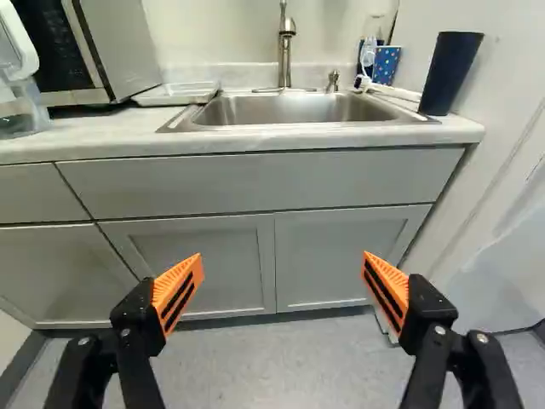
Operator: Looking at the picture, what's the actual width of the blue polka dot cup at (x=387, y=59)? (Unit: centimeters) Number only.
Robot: 8.3
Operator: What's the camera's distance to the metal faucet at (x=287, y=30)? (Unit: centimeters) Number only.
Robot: 53.8
